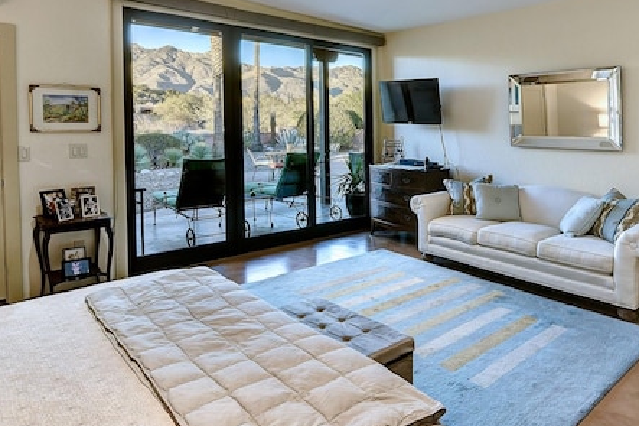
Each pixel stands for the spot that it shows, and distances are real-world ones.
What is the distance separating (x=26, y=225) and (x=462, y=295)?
3522mm

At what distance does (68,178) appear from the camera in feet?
13.6

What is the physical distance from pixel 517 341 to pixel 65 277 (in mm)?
3435

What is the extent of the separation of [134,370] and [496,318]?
2553 millimetres

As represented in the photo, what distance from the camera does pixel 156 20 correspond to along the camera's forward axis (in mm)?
4435

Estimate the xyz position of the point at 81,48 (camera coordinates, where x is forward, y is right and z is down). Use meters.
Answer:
(4.04, -1.94, -1.37)

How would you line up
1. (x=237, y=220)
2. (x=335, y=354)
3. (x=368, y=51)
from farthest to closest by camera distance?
1. (x=368, y=51)
2. (x=237, y=220)
3. (x=335, y=354)

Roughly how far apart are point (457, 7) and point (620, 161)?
88.7 inches

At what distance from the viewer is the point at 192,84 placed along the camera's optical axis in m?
4.80

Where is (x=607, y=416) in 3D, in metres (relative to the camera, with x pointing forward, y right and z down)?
(2.22, 1.41, 0.99)

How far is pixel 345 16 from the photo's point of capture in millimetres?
5332

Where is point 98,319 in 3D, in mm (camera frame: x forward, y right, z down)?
(2090, -893, 430)

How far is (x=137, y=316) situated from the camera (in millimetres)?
2055

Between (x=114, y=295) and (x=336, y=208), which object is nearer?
(x=114, y=295)

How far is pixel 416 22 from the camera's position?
17.9 ft

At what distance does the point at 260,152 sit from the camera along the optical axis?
5.35 meters

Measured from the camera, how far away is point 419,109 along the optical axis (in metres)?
5.45

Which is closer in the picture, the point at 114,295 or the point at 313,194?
the point at 114,295

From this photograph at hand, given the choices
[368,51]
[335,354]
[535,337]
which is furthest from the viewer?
[368,51]

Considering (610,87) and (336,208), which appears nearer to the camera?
(610,87)

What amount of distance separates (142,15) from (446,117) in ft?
11.2

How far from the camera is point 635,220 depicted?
343cm

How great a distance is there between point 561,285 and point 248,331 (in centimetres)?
282
